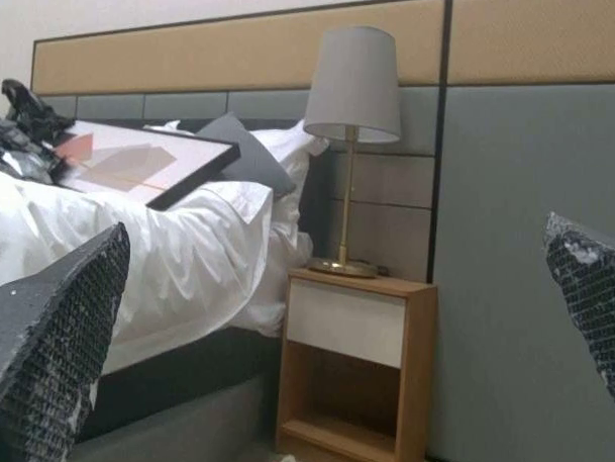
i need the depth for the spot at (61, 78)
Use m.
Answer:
About 2.365 m from the camera.
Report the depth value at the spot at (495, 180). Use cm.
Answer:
About 154.6 cm.
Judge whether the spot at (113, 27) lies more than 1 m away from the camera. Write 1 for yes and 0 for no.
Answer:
1
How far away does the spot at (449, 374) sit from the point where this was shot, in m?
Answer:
It's about 1.604 m away.
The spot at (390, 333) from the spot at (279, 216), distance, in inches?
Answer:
Just about 16.8 in.
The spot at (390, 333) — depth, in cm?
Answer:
I'd say 137.3 cm.
